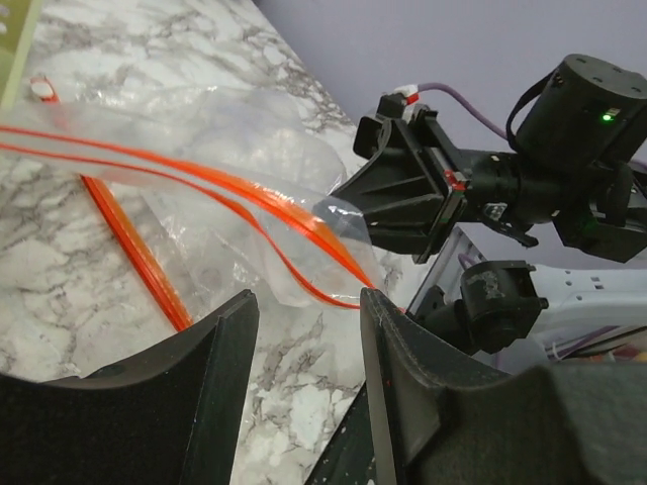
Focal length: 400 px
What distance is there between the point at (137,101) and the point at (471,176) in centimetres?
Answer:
approx. 34.5 centimeters
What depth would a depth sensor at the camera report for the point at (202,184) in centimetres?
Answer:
approx. 17.5 centimeters
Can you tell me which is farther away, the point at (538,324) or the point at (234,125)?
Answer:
the point at (234,125)
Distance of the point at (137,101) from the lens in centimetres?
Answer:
approx. 40.8 centimeters
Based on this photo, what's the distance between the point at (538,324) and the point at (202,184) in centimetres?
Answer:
approx. 38.5 centimeters
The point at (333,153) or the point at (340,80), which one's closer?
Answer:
the point at (333,153)
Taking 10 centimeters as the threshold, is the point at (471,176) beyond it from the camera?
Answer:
yes
